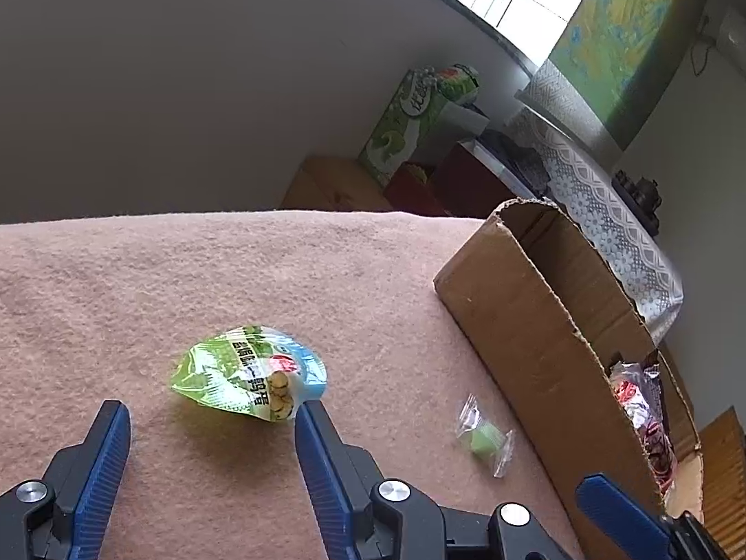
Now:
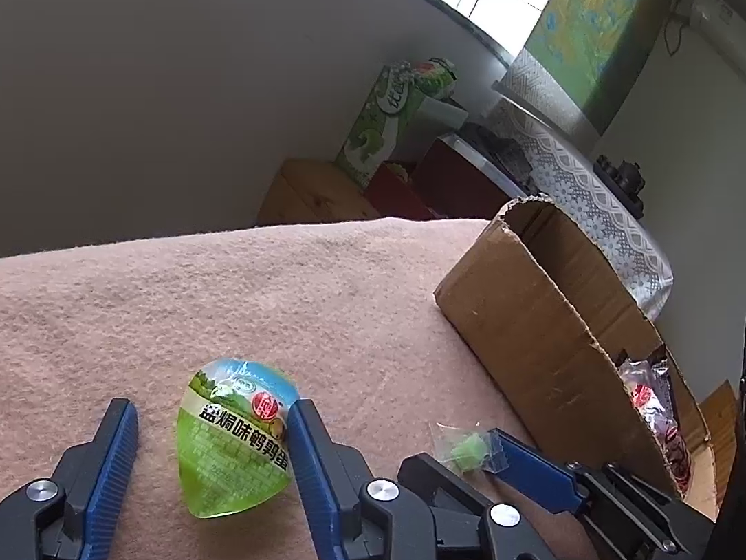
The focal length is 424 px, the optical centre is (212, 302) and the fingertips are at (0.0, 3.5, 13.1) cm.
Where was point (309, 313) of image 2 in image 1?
[317, 288]
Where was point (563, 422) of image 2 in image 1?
[545, 402]
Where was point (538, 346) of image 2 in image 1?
[524, 332]
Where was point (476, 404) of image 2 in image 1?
[466, 384]
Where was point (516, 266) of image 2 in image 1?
[507, 258]
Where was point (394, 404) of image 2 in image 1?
[388, 374]
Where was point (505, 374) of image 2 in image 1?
[494, 357]
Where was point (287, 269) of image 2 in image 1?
[299, 248]
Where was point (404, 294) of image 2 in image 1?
[406, 280]
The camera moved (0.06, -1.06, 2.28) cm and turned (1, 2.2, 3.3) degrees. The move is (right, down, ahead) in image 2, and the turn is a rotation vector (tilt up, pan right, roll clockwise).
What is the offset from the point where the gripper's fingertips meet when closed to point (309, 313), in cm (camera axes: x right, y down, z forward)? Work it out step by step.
In image 1: (317, 288)
Lens distortion: small
Without the rotation = (317, 288) rotated by (-1, -2.2, -3.3) degrees = (299, 290)
Parallax in y = 290 - 313 = -23 px
Pixels from centre = 290 - 302 = -12 px
Depth = (focal length * move down - pixels from centre * move ahead) / parallax = (424 * (-1.06) - (-12) * 2.28) / (-23) = (-449.44 - (-27.36)) / (-23) = -422.08 / (-23) = 18.4 cm
Right of the camera = (x - centre x) * depth / focal length = (309 - 212) * 18.4 / 424 = 4.2 cm
Down from the camera = (y - centre y) * depth / focal length = (313 - 302) * 18.4 / 424 = 0.5 cm
Offset = (right, down, depth) - fingertips = (4.2, 0.5, 18.4) - (0.0, 3.5, 13.1) = (4.2, -3.0, 5.3) cm
Would closing now pinch that exact spot? no
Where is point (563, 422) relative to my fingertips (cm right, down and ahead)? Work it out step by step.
In image 1: (545, 402)
Lens distortion: too large to triangulate
Depth by eye ~ 14.6 cm
Right of the camera ~ 16.9 cm
Down from the camera ~ 5.8 cm
Offset = (right, down, depth) - fingertips = (16.9, 5.8, 14.6) - (0.0, 3.5, 13.1) = (16.9, 2.3, 1.5) cm
Would closing now pinch that exact spot? no
